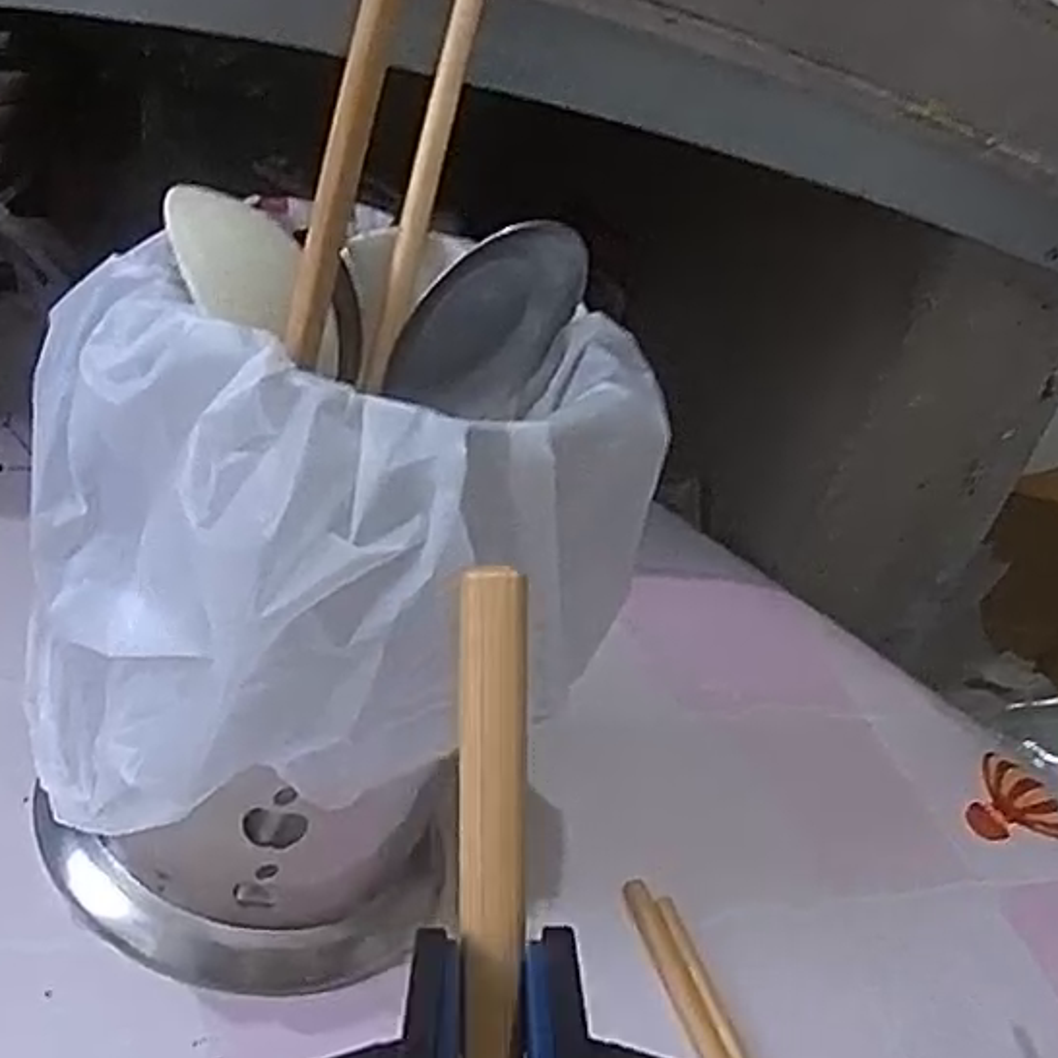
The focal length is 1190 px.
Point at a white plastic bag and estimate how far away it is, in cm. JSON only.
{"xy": [254, 539], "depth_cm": 20.4}
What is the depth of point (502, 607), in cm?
12.6
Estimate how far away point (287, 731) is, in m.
0.23
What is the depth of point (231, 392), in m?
0.20
